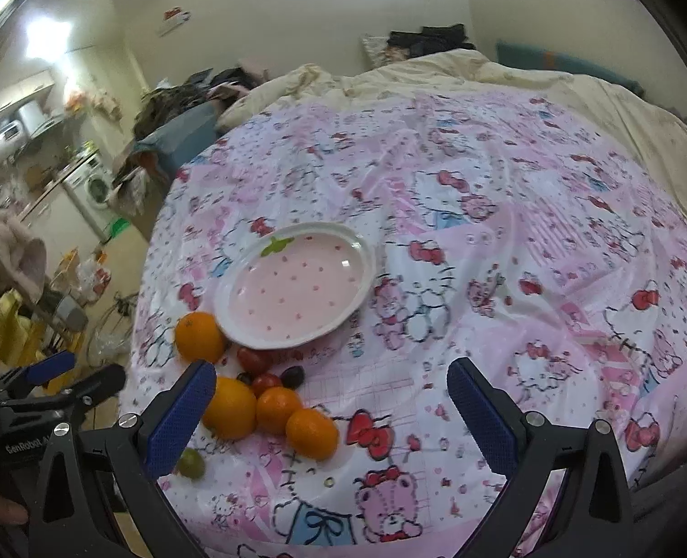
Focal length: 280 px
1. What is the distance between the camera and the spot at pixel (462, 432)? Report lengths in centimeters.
around 18.1 cm
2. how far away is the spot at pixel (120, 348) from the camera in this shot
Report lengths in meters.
around 0.977 m
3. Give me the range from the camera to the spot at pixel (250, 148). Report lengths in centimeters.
around 61.9 cm
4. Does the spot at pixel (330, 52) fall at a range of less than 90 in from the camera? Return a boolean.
true
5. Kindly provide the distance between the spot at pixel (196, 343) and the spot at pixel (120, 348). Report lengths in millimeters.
around 1164 mm
